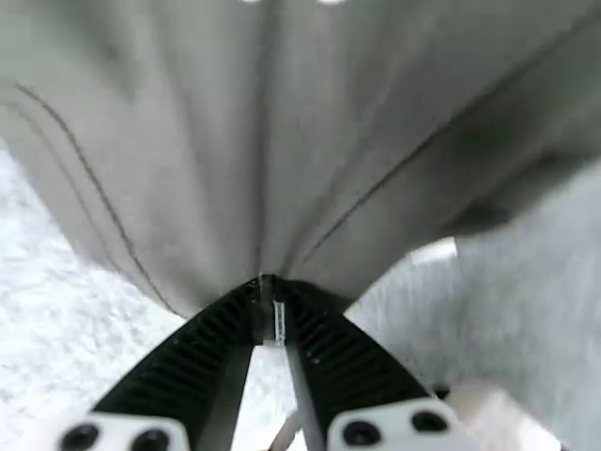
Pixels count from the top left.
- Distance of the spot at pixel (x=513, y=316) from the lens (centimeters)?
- Roughly 15 centimeters
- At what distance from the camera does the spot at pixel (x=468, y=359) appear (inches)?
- Roughly 6 inches
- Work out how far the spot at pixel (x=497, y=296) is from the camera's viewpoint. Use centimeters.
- Roughly 15 centimeters
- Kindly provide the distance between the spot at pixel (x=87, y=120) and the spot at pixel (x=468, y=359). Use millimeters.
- Roughly 160 millimeters
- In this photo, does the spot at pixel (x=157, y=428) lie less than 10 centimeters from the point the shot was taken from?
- Yes
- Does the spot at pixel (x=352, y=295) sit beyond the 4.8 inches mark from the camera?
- Yes
